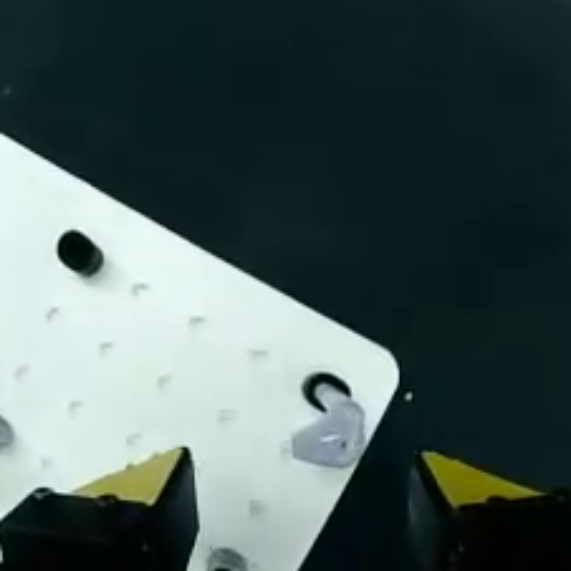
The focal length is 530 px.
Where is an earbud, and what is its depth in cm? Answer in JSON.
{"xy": [329, 433], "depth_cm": 11.9}
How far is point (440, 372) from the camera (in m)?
0.165
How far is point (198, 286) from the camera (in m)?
0.153
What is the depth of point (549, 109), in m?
0.191
